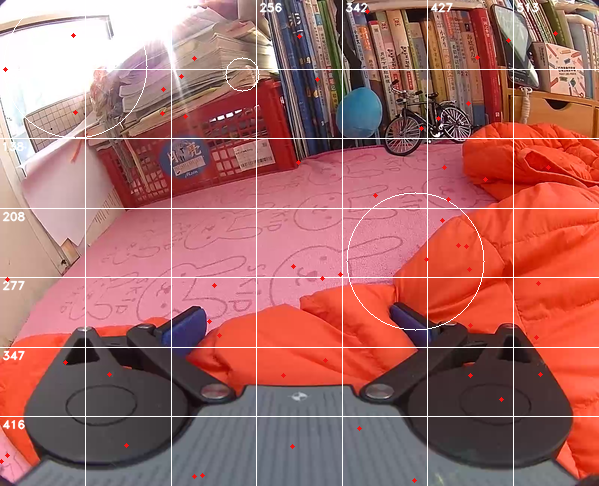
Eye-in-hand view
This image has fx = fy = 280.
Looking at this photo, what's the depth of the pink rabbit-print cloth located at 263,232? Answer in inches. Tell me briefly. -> About 11 inches.
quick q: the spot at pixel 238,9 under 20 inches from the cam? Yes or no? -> yes
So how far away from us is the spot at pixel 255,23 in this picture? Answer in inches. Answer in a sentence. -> I'd estimate 12 inches.
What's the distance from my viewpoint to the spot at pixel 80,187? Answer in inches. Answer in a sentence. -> That's 15 inches.
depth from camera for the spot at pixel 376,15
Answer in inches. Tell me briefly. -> Approximately 12 inches.
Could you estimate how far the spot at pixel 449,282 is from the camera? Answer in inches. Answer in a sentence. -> I'd estimate 5 inches.
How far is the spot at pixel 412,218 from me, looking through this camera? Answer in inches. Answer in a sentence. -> The depth is 9 inches.
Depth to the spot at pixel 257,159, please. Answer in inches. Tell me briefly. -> Looks like 17 inches.
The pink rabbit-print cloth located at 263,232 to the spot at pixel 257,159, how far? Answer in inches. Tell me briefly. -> Looks like 8 inches.
